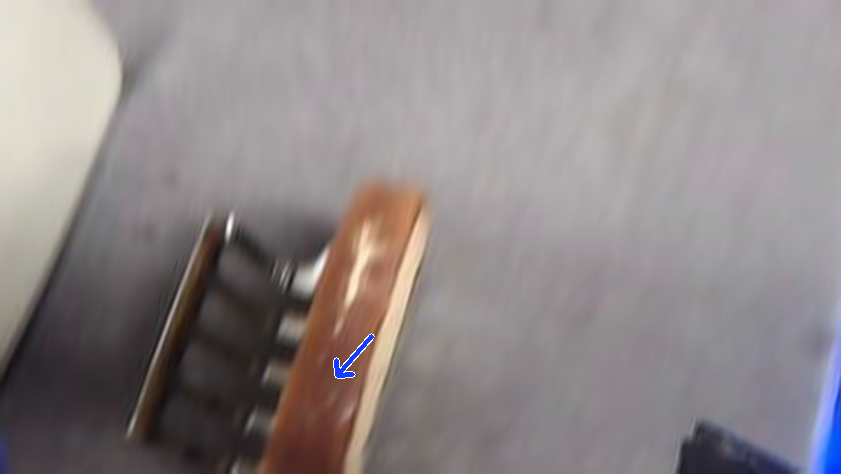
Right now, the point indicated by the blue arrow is 10.2 cm from the gripper tips.
